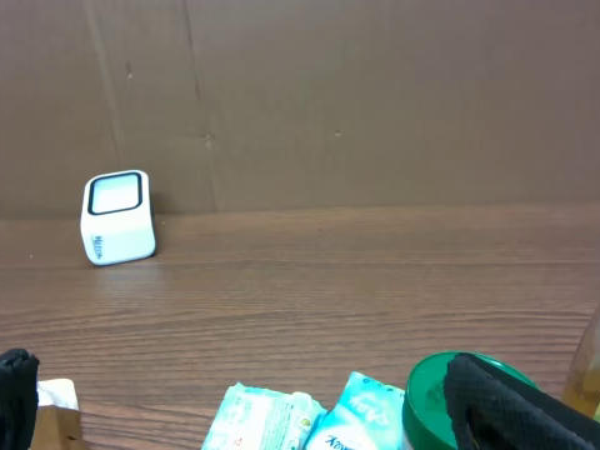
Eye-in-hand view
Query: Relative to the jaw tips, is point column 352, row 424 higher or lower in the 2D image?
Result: lower
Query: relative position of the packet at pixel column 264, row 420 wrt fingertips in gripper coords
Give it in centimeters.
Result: 0.8cm to the right; 15.9cm down; 11.7cm forward
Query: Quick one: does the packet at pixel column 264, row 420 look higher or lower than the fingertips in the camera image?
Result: lower
